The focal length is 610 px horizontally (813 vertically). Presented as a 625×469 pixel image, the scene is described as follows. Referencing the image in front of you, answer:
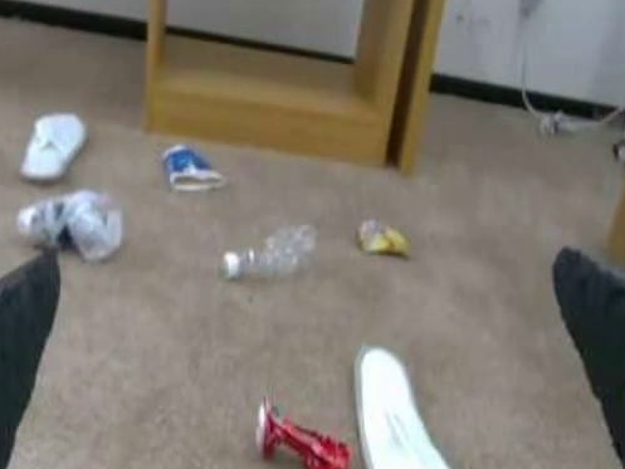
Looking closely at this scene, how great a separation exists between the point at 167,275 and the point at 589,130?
1.620 meters

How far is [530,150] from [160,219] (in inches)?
45.40

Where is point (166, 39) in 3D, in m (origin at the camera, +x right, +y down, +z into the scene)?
(-0.394, -0.389, 1.609)

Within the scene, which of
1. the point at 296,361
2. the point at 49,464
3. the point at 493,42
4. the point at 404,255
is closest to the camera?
the point at 49,464

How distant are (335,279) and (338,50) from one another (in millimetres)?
1087

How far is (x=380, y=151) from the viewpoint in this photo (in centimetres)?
146.1

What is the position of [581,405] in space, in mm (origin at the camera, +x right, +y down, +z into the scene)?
(396, 192, 928)

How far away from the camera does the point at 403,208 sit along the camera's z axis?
4.367 ft

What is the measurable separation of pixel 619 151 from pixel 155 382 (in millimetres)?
1612

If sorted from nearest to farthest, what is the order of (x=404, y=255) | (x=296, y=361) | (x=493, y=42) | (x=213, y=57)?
(x=296, y=361), (x=404, y=255), (x=213, y=57), (x=493, y=42)

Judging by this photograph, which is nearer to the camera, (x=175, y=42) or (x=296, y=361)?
(x=296, y=361)

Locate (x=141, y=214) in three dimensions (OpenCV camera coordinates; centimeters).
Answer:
(-31.6, -2.8, 109.4)

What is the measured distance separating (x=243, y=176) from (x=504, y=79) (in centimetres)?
117.9

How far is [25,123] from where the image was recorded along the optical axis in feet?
4.217

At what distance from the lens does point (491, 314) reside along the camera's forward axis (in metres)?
1.071

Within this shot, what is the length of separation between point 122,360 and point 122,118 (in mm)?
729

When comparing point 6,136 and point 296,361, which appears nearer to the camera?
point 296,361

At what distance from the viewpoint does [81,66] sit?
162.8 cm

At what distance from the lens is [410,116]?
1430 mm

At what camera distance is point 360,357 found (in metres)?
0.855

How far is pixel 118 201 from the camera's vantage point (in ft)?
3.635

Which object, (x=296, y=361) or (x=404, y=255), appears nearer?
(x=296, y=361)

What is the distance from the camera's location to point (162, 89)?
1.345 m
